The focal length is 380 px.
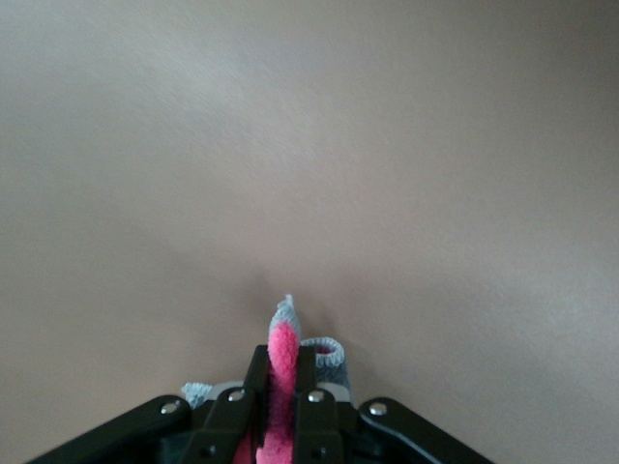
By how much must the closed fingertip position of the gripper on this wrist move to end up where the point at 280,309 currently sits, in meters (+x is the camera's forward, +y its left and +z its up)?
(0.005, 0.003, 0.025)

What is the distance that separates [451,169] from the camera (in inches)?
6.93

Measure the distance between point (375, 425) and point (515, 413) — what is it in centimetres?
11.7

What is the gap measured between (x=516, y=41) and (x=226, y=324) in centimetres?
19.3

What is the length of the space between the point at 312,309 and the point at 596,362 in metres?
0.14

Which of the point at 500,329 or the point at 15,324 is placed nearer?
the point at 500,329

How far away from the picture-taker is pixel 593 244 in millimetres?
173

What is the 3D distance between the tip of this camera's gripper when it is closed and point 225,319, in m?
0.04

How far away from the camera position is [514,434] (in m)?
0.18

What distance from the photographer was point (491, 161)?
0.17 metres

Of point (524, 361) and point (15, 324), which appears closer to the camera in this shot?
point (524, 361)

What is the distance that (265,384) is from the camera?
13.5cm

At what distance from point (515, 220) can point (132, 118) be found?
19.4 cm

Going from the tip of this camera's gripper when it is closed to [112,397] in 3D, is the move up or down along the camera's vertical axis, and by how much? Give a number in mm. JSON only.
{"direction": "down", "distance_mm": 28}

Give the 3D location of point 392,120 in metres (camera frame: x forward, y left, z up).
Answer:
(0.177, -0.038, 0.054)

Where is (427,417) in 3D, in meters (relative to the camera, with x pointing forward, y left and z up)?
(0.184, -0.057, -0.091)

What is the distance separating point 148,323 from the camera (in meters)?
0.19

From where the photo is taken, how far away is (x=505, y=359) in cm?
17.9

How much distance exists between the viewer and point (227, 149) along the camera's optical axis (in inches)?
7.25

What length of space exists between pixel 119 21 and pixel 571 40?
21.5cm

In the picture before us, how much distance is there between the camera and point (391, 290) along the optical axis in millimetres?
182

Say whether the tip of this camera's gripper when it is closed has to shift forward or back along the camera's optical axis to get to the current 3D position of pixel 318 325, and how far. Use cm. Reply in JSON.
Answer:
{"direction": "forward", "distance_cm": 2.2}

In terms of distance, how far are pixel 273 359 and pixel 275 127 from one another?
107mm

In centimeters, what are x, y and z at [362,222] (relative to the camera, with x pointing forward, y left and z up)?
(18.1, -2.4, 0.5)

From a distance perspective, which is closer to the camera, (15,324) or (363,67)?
(363,67)
